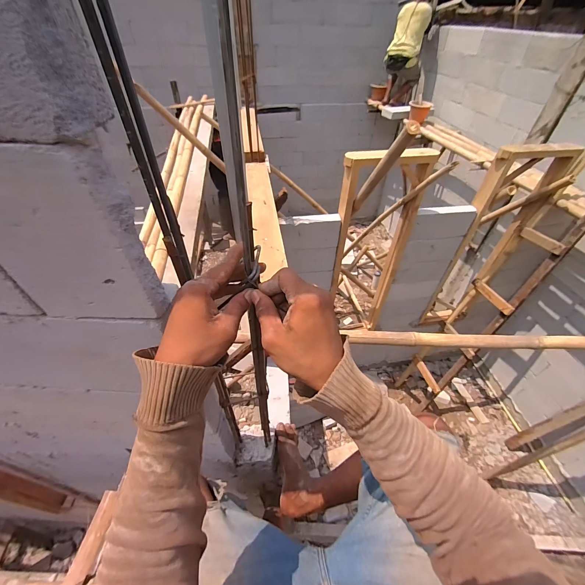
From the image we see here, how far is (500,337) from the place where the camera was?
1071mm

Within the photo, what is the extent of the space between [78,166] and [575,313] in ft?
9.368

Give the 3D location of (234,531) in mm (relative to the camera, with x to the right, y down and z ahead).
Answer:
(-108, 443, 524)

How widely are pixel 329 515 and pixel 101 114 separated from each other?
2.526 metres

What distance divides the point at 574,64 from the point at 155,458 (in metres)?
2.972

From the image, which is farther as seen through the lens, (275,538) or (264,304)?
(275,538)

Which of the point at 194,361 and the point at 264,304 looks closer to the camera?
the point at 194,361

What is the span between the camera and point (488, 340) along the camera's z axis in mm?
1079

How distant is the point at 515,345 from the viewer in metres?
1.070

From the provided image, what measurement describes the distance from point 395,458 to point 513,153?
191.3cm

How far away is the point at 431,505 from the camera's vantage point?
0.932ft

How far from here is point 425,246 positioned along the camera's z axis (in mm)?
1932

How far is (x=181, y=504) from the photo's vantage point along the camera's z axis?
0.904ft

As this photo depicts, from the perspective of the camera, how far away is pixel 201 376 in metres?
0.286

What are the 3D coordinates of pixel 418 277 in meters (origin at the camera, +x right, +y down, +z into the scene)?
(0.945, -0.111, 2.113)

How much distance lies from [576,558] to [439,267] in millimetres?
1987

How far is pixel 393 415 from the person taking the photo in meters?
0.284

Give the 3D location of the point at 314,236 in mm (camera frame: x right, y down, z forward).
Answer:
(131, -340, 1725)

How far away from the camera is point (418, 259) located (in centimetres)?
199.8

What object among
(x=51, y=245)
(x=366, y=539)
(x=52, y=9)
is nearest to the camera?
(x=52, y=9)

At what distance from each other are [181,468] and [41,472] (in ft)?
3.463

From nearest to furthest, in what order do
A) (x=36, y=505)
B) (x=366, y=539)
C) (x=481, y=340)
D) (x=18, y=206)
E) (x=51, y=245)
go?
(x=18, y=206) < (x=51, y=245) < (x=366, y=539) < (x=481, y=340) < (x=36, y=505)

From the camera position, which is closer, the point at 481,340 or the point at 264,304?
the point at 264,304
